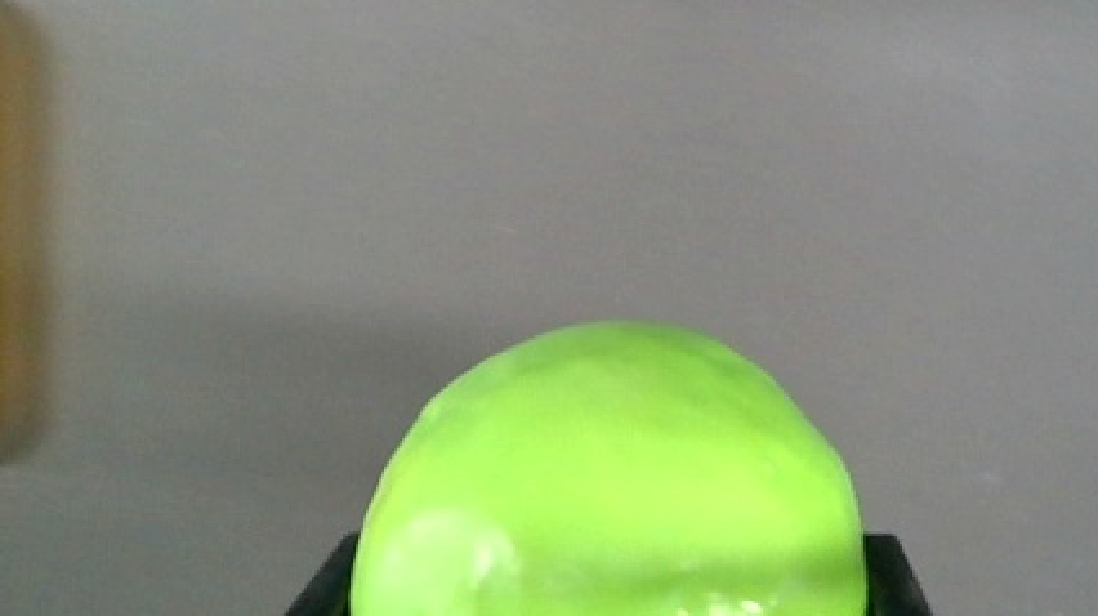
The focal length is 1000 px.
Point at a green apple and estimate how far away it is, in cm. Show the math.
Location: (612, 578)
Edge pixels: (351, 586), (864, 586)
Size in the image = 864 − 351 = 513 px
Actual size ≈ 6.8 cm
Depth = focal length × actual size ÷ size in the image = 1000 × 6.8 ÷ 513 = 13.3 cm
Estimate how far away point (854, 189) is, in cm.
52.1
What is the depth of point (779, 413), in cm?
14.4
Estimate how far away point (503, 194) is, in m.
0.533
